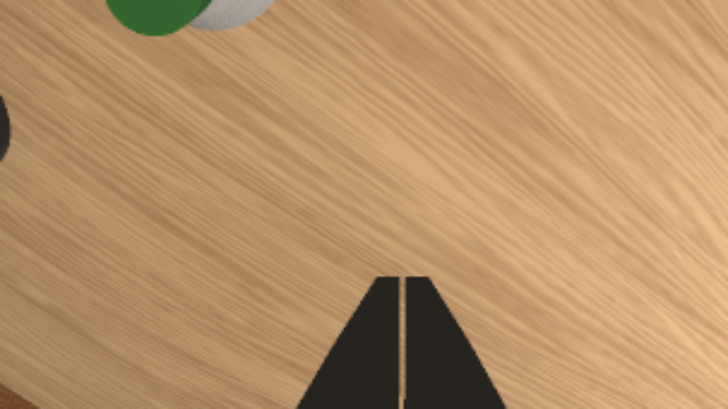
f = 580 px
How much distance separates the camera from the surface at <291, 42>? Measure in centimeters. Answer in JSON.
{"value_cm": 32.0}
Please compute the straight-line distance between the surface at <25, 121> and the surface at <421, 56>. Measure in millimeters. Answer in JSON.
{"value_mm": 272}
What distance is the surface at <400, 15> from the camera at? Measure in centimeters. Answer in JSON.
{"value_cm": 30.9}
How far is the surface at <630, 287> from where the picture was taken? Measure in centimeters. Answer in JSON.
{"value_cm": 40.4}
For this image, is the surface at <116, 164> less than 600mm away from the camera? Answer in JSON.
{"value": true}
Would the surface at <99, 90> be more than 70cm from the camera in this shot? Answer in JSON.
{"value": false}
